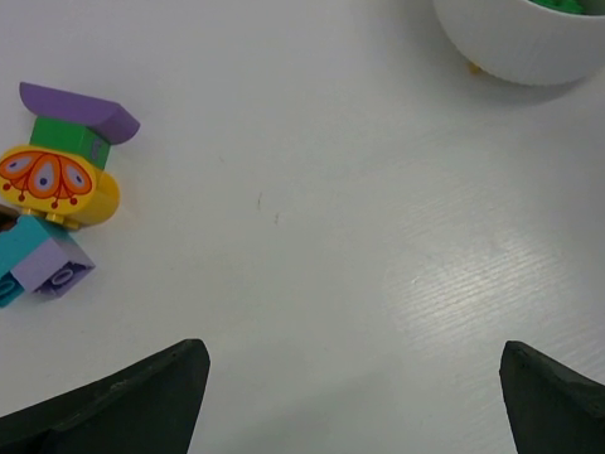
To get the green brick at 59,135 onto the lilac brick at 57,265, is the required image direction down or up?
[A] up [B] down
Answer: [B]
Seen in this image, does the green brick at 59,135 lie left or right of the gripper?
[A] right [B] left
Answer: [B]
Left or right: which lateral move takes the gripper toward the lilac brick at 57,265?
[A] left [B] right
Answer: [A]
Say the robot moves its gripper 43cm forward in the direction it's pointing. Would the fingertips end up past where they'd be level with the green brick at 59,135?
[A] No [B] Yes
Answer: [B]
